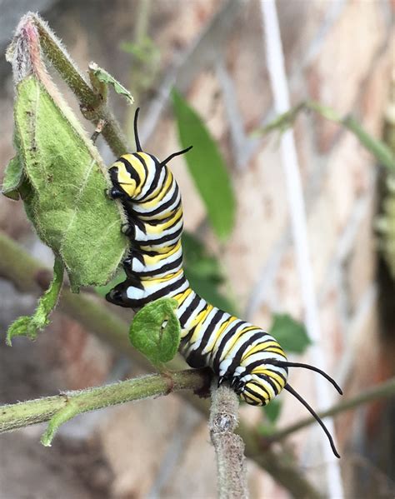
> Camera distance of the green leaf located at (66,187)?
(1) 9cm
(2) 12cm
2
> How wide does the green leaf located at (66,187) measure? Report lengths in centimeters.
1cm
